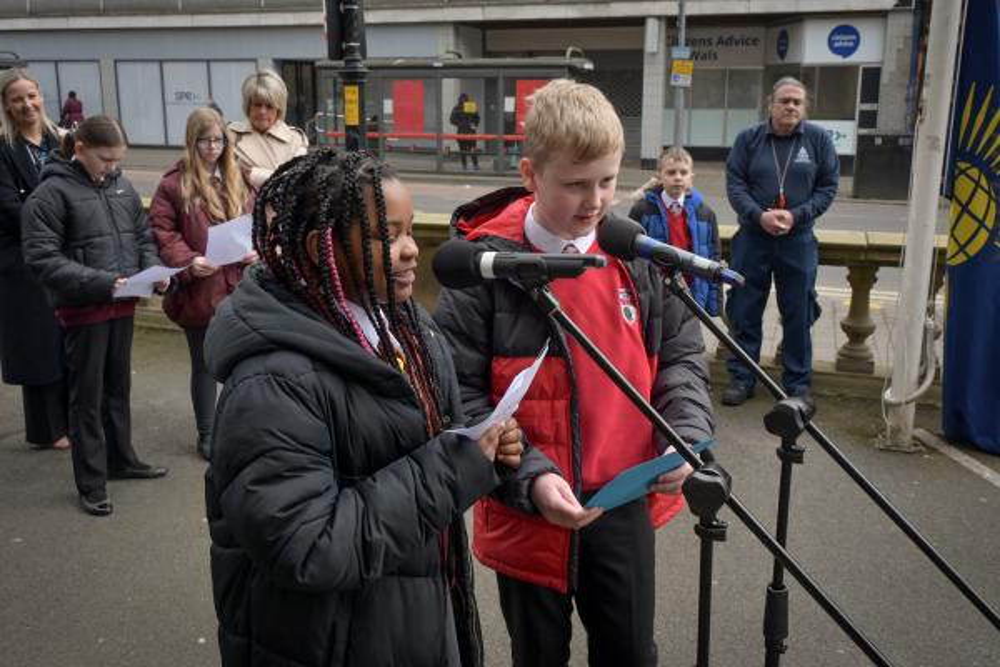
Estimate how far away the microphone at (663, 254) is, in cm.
207.6
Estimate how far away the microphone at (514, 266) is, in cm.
184.5
